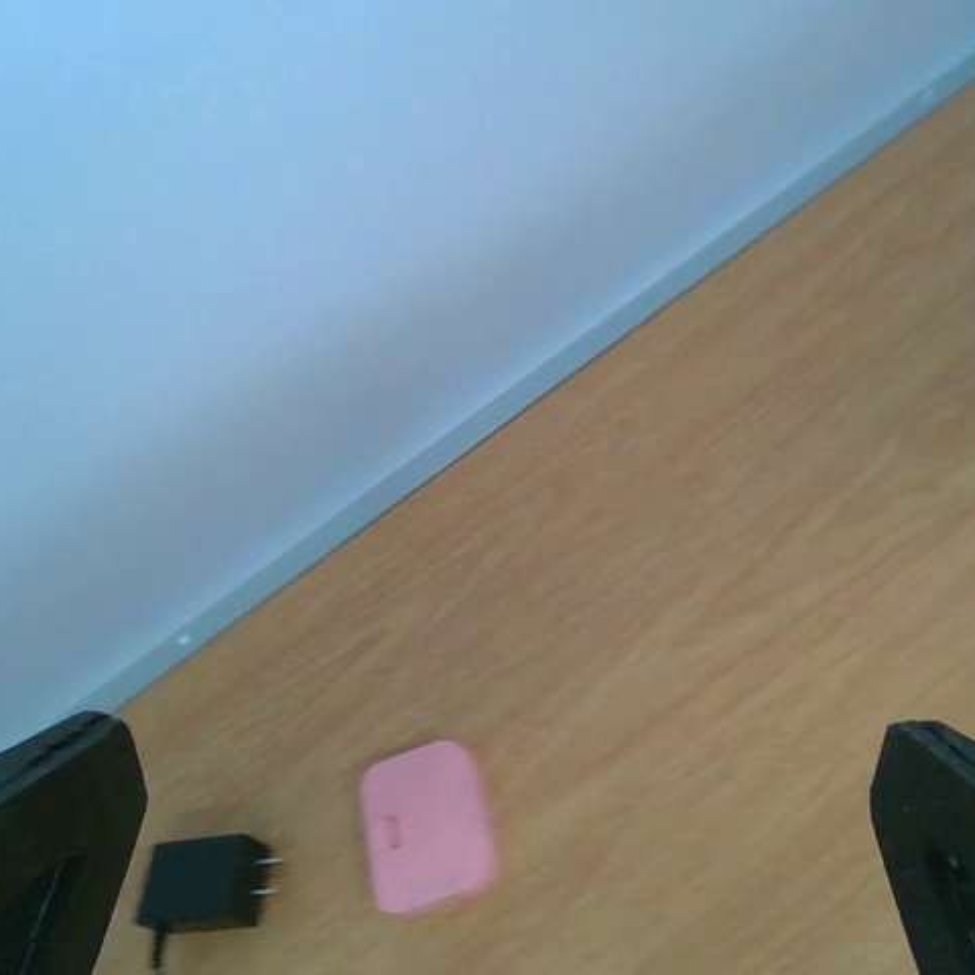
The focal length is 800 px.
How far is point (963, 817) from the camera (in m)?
0.077
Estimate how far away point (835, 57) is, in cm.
49.4
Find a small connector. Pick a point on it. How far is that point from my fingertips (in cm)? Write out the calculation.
Where the fingertips would meet: pixel (508, 763), depth ≈ 9.5 cm
Small connector: pixel (210, 884), depth ≈ 34.4 cm
Ahead = object depth - fingertip depth = 34.4 - 9.5 = 24.9 cm
Right of the fingertips ≈ -12.8 cm
Down from the fingertips ≈ 14.2 cm
Total distance = √(ahead² + right² + down²) = √(24.9² + (-12.8)² + 14.2²) = 31.4 cm
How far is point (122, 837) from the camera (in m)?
0.092
